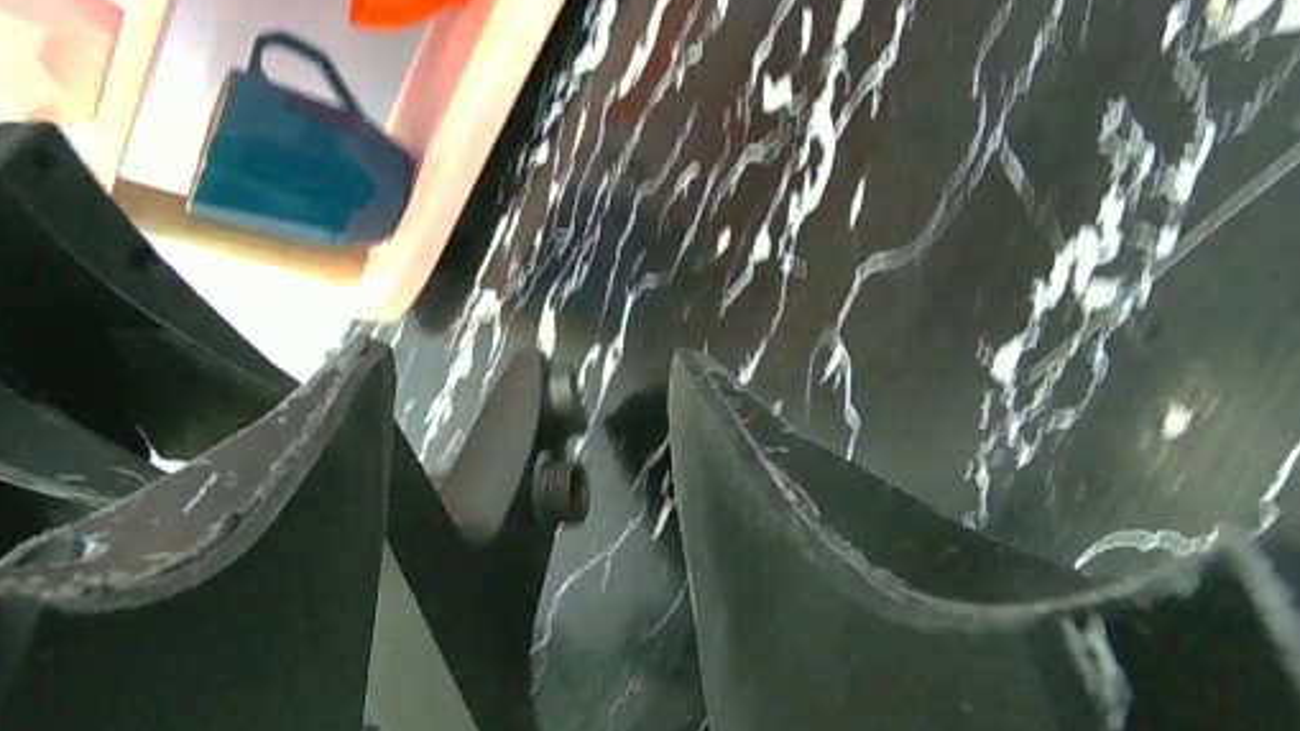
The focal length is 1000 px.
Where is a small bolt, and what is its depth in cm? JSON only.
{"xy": [560, 492], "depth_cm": 30.1}
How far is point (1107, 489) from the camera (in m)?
0.174
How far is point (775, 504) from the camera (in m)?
0.086
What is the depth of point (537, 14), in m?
0.480
